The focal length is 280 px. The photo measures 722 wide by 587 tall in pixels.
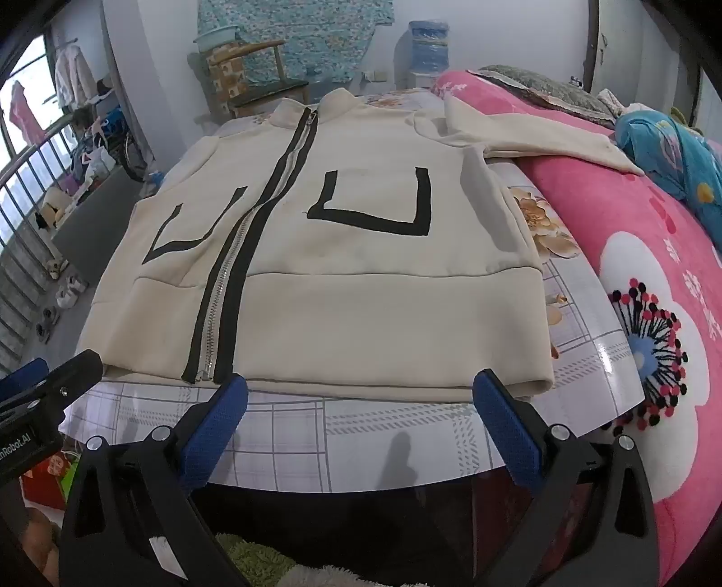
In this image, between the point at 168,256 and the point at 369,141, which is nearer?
the point at 168,256

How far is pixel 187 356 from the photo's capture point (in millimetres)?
191

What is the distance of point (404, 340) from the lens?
18.7 cm

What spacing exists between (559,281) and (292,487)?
24.8cm

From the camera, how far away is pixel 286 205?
270mm

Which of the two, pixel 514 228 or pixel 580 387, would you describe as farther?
pixel 514 228

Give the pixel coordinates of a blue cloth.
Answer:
(677, 149)

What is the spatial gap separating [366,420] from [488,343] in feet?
0.312

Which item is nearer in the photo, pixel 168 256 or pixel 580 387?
pixel 580 387

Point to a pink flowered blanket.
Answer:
(654,280)

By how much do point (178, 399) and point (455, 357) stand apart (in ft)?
0.692

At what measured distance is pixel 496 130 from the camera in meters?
0.324

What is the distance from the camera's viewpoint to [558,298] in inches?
7.03

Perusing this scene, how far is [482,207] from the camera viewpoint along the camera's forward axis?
24.0 centimetres

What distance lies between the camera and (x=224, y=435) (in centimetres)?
8.3

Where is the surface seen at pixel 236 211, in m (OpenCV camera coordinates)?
(-0.134, -0.097, 0.278)

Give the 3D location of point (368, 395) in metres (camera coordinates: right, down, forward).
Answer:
(0.007, 0.060, 0.167)

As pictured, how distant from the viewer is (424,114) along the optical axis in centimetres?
42.1

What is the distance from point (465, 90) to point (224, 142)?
0.574 metres
